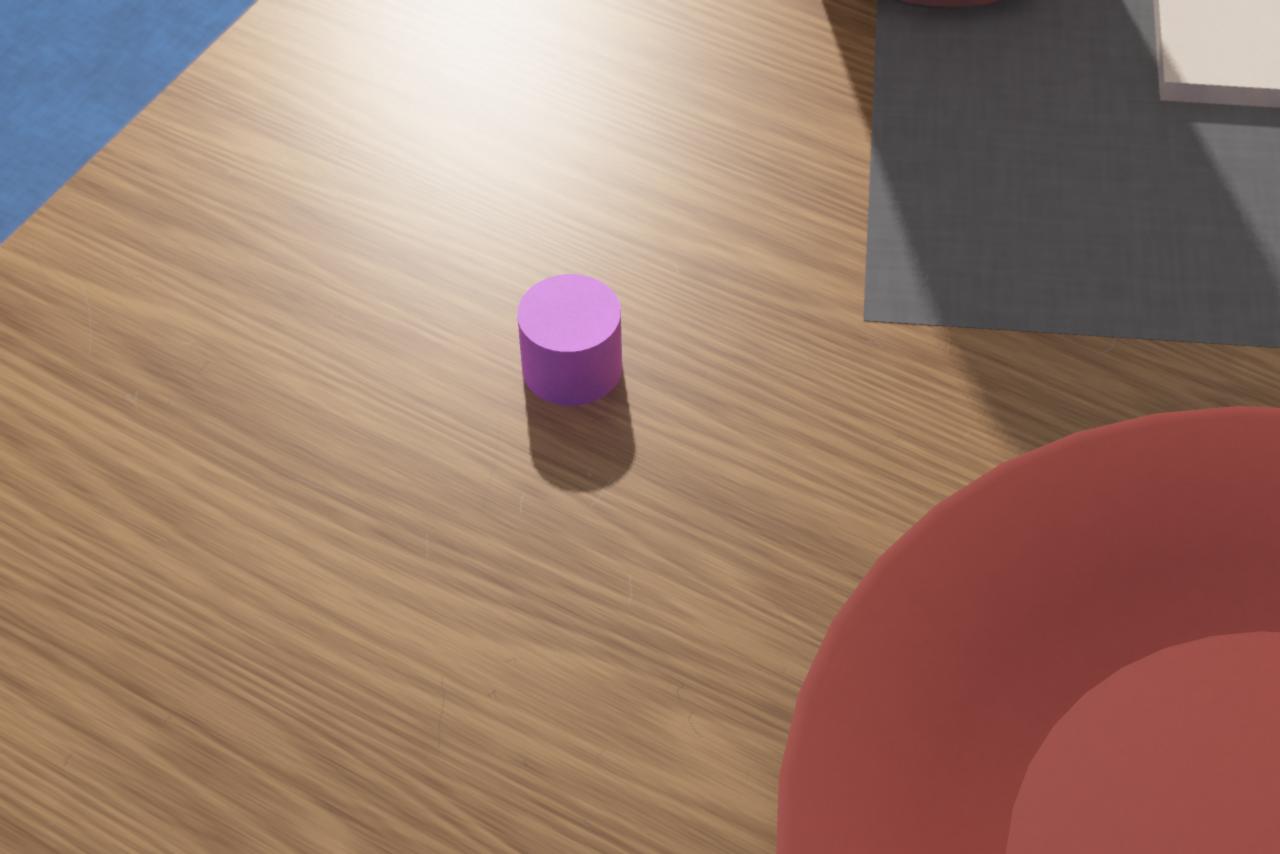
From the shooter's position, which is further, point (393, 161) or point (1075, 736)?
point (393, 161)

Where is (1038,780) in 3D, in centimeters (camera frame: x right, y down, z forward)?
(8.3, 7.4, 44.4)

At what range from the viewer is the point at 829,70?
0.58 m

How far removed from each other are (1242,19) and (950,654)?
0.762ft

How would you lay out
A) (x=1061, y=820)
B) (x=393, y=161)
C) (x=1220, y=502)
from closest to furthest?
(x=1061, y=820) < (x=1220, y=502) < (x=393, y=161)

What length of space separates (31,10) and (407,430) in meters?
1.28

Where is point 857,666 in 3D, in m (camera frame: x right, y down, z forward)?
(0.045, 0.050, 0.441)

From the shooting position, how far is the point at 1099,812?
17.28 inches

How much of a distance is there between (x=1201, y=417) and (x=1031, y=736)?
8.5 centimetres

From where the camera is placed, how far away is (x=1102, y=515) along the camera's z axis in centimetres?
47.0

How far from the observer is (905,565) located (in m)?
0.46

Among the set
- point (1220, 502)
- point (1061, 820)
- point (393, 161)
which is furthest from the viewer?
point (393, 161)

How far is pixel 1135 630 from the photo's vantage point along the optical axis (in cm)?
46.4

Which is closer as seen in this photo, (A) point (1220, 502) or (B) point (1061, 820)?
(B) point (1061, 820)

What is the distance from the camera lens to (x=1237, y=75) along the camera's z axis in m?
0.57

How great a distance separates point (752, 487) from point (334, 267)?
0.13m

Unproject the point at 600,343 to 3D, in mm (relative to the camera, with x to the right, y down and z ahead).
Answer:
(-9, -20, 498)

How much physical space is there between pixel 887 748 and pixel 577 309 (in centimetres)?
13.4

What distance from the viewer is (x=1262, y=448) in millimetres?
476

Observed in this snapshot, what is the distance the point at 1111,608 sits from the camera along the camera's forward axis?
18.30 inches

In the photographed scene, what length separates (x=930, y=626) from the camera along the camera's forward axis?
452 mm

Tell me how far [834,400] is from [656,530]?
0.06 m
